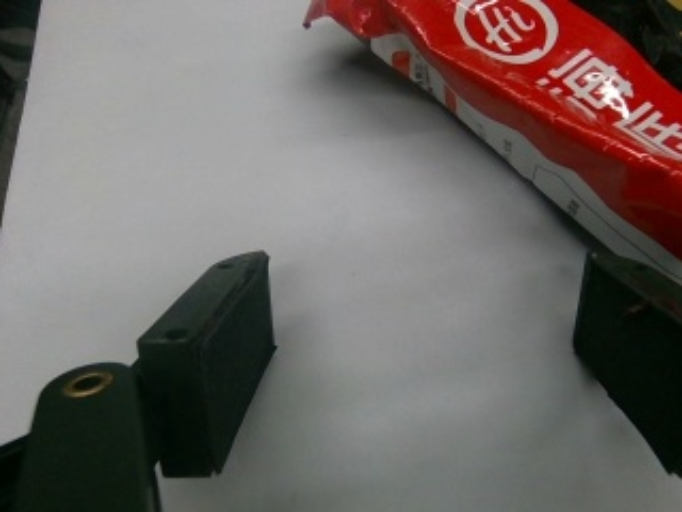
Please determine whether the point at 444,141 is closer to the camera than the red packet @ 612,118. no
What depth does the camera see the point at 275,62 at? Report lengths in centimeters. The point at 275,62 sits about 15.8 cm away.
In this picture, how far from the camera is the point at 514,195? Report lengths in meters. 0.124 m.
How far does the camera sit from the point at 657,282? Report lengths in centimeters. It's roughly 7.6 cm from the lens.
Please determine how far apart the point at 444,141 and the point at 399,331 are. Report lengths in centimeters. approx 6.0 cm
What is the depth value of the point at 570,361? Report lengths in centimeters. The depth is 10.2 cm.
